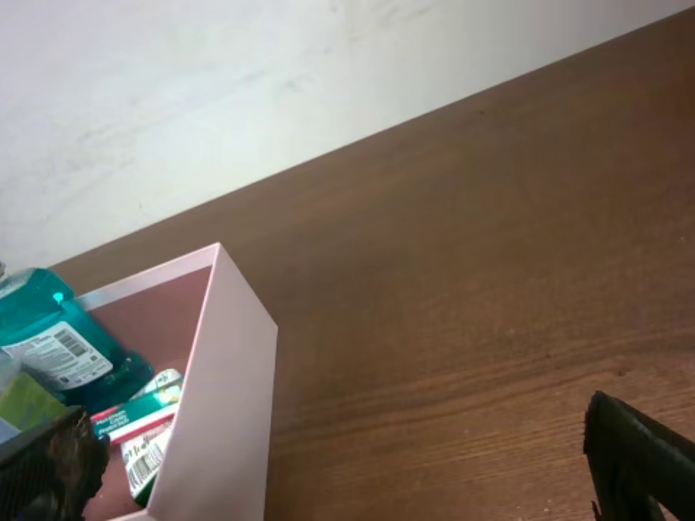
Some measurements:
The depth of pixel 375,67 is 0.56 meters.
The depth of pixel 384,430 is 0.28 meters.
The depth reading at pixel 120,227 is 0.67 meters.
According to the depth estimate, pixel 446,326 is 0.32 meters from the camera.
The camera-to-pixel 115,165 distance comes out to 0.61 meters.
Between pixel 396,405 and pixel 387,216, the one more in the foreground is pixel 396,405.
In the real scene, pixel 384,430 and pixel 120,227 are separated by 0.55 meters, point to point.
